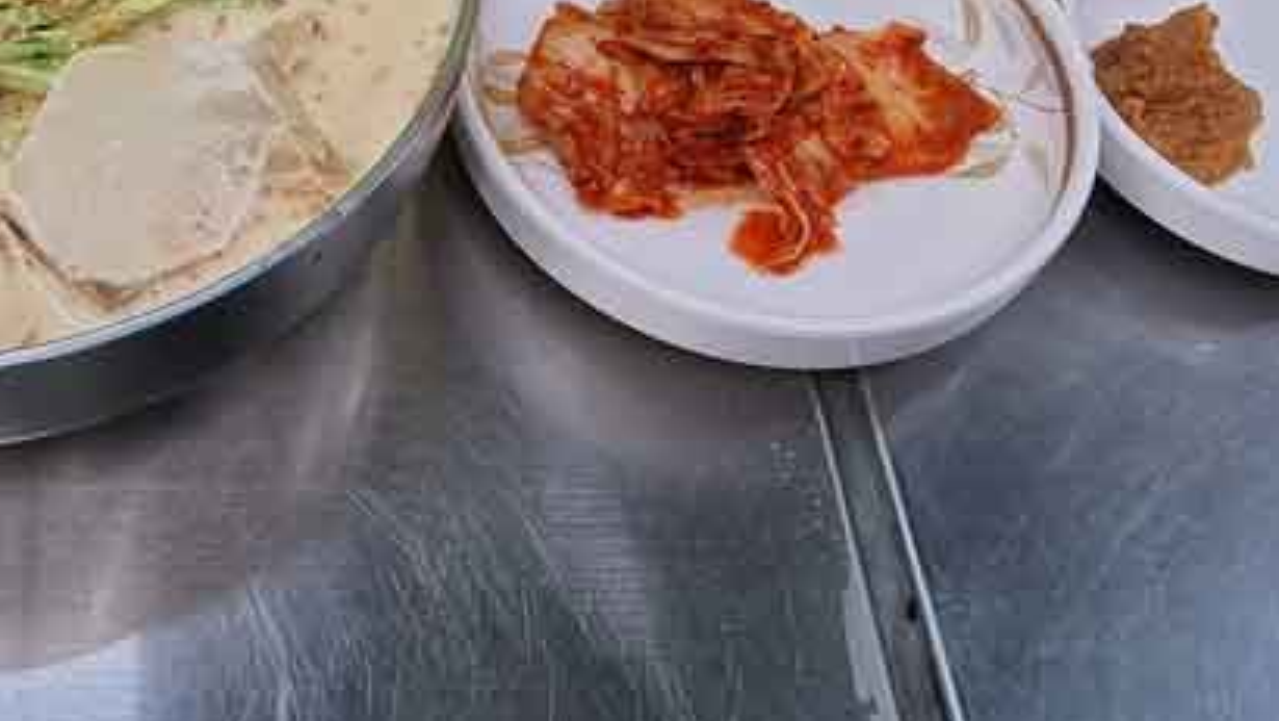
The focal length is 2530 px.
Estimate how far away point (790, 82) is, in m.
0.515
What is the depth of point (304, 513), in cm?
47.0
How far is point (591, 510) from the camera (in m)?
0.477
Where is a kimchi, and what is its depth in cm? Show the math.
Location: (737, 110)
Endpoints: (519, 85), (987, 129)
Size in the image = √((987 − 519)² + (129 − 85)²) = 470 px
Physical size ≈ 9.5 cm
Depth = focal length × physical size / size in the image = 2530 × 9.5 / 470 = 51.1 cm
